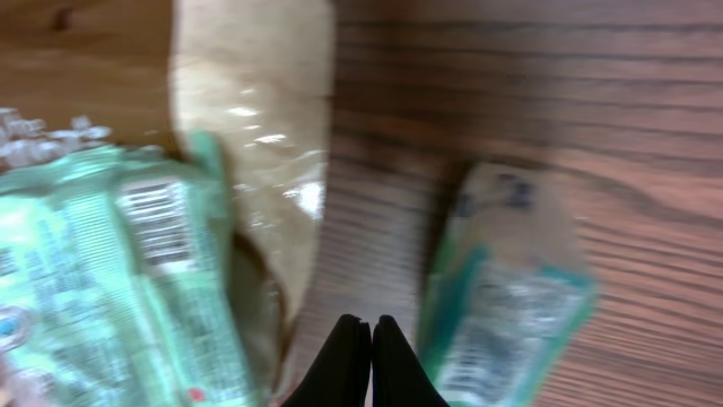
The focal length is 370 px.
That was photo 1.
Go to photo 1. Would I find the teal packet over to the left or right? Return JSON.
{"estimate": "right"}
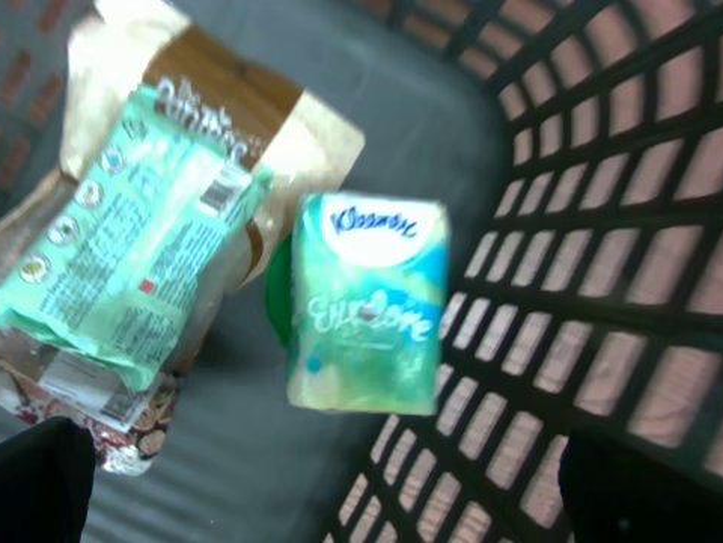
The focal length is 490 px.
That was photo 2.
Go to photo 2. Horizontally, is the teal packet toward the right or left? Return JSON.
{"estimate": "left"}
